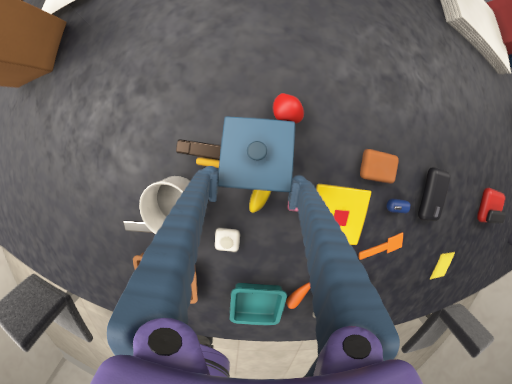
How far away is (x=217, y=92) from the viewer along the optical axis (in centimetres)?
34.1

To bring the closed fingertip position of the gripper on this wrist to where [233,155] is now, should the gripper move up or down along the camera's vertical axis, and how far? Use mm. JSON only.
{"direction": "up", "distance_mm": 45}

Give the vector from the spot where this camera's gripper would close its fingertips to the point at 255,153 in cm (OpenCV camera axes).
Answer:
(0.2, -4.5, -2.7)

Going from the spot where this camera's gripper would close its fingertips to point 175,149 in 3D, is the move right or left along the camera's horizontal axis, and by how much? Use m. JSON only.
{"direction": "left", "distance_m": 0.153}

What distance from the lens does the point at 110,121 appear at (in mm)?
345

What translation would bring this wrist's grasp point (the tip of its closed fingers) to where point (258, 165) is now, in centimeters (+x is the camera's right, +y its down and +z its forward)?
(0.6, -3.0, -1.4)

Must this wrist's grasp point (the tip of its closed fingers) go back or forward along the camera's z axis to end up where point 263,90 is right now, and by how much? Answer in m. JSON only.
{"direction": "forward", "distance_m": 0.039}

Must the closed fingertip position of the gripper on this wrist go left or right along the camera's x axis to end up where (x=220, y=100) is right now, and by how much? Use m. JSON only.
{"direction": "left", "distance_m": 0.063}

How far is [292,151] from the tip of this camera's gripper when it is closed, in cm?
7.7

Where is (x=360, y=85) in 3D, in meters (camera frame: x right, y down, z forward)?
(0.214, -0.218, 0.338)

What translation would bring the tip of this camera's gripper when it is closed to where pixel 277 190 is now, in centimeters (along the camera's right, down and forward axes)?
(3.4, 0.6, -1.4)

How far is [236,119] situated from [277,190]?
0.122 m

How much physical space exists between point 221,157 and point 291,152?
0.102 meters

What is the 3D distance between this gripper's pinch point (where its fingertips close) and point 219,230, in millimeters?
142

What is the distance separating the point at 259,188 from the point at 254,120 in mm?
102

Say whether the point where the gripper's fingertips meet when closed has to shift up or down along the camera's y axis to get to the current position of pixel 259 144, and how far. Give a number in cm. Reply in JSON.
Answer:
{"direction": "up", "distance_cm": 5.8}

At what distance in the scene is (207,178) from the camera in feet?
0.831

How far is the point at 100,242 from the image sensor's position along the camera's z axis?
417 millimetres

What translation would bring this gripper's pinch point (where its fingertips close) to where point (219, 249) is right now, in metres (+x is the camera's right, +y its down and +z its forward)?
(-0.072, 0.126, 0.099)

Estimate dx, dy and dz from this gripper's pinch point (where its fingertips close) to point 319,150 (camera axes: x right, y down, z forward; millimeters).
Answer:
(125, -72, 69)
